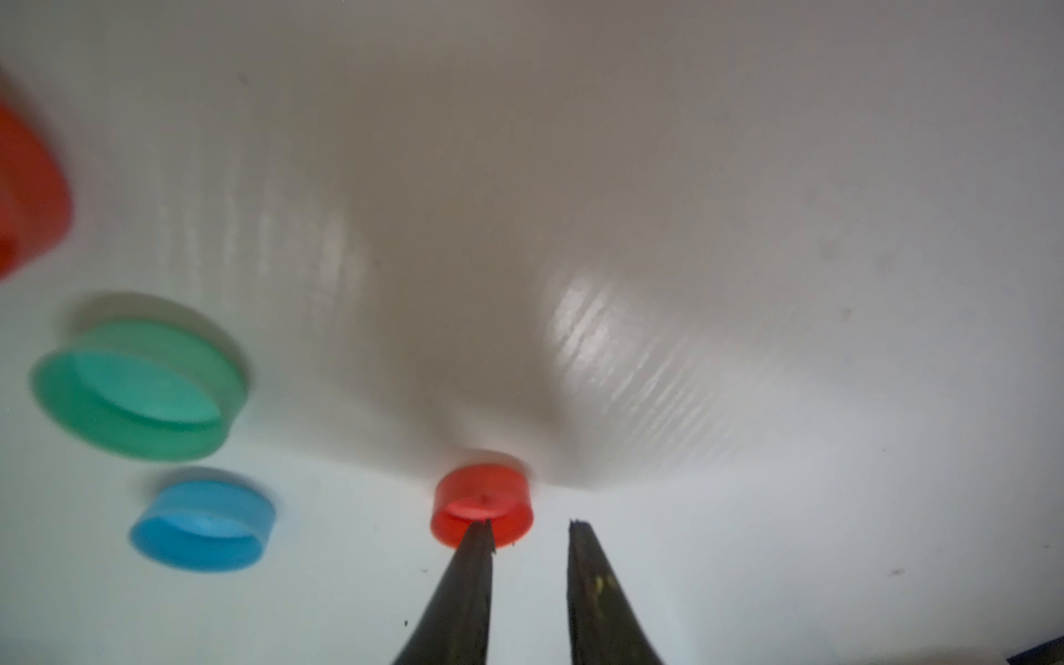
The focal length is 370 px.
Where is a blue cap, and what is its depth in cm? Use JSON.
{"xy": [194, 543], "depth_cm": 9.3}
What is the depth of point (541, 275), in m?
0.07
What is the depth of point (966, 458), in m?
0.12
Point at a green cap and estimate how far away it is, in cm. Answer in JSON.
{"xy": [138, 386], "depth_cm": 6.6}
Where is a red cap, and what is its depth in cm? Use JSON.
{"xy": [482, 492], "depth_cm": 8.9}
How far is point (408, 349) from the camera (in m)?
0.07
